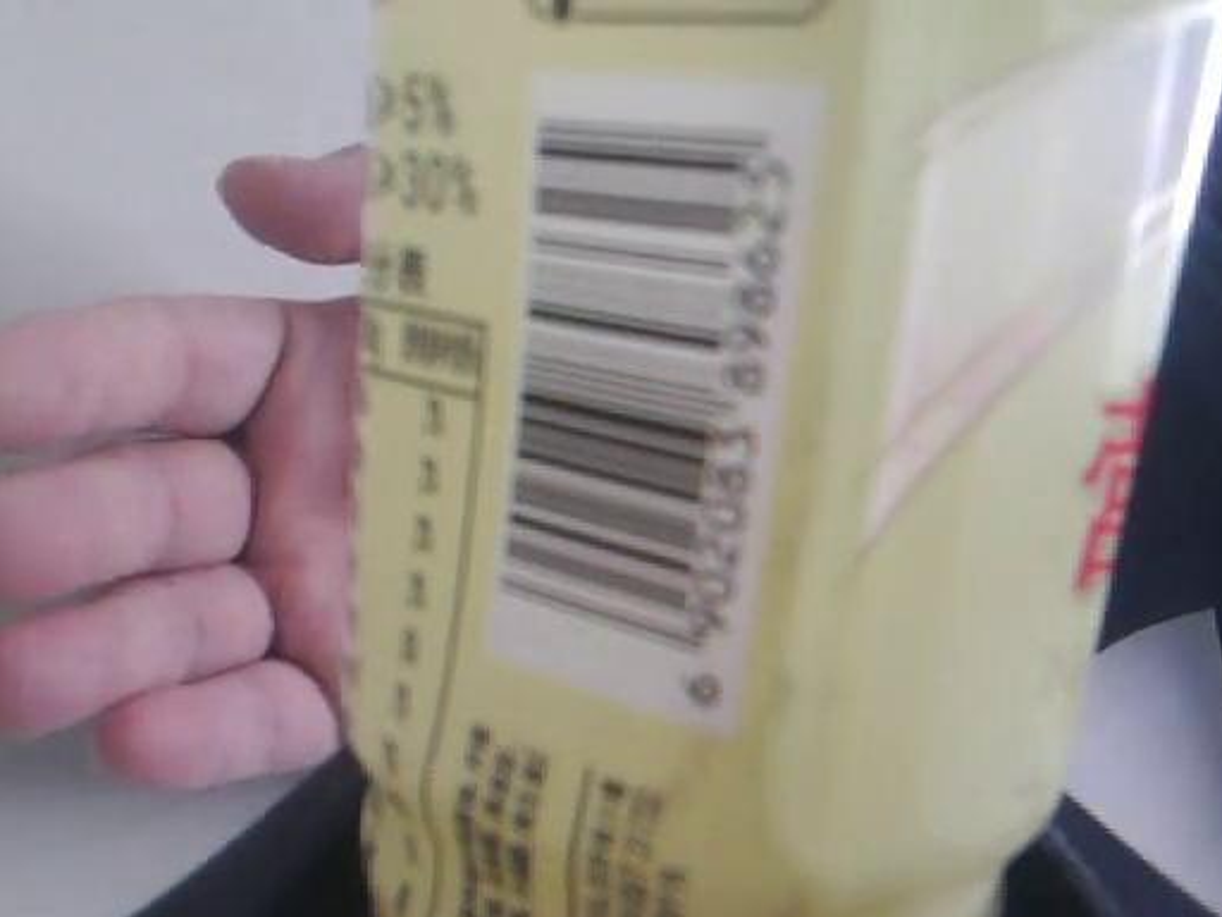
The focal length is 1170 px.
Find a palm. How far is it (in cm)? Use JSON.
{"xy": [204, 526], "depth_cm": 17.4}
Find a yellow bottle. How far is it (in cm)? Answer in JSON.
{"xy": [767, 309], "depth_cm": 6.6}
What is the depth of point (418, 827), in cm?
8.2
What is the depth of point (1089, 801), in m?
0.465
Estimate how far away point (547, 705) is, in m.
0.076
